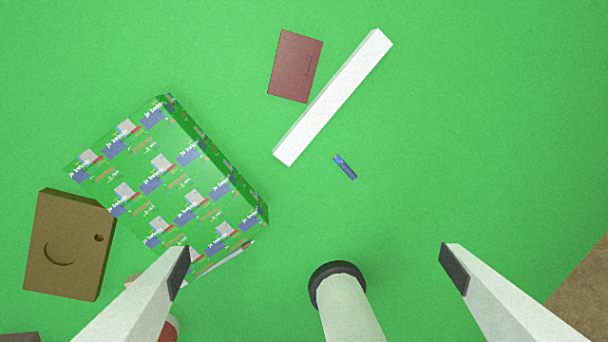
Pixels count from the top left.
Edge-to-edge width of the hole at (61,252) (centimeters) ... 4
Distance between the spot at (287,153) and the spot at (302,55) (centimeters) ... 12
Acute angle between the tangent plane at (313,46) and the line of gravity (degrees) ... 90
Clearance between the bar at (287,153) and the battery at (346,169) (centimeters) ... 4
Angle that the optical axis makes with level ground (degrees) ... 71
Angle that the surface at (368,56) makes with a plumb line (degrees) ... 90
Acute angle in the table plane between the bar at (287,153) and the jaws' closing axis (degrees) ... 50
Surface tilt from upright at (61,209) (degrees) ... 90
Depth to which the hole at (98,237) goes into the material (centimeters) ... 1
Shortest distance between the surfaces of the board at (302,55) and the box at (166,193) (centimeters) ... 9
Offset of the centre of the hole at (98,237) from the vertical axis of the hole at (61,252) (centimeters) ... 5
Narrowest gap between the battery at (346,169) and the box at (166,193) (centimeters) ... 11
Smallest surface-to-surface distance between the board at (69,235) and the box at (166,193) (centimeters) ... 2
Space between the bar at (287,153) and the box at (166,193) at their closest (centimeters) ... 5
